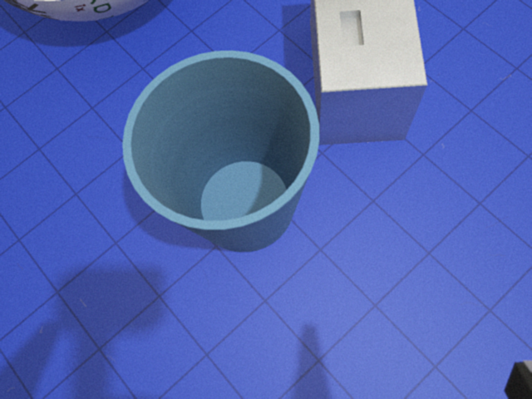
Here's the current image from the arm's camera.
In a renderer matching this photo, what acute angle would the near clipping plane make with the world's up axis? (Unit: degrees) 70°
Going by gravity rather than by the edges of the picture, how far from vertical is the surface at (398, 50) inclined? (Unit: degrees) 90°
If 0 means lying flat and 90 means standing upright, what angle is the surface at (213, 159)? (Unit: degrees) 82°
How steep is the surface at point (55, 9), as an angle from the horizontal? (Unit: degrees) 80°
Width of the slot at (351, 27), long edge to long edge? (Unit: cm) 0.9 cm
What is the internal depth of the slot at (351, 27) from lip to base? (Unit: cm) 0.5 cm
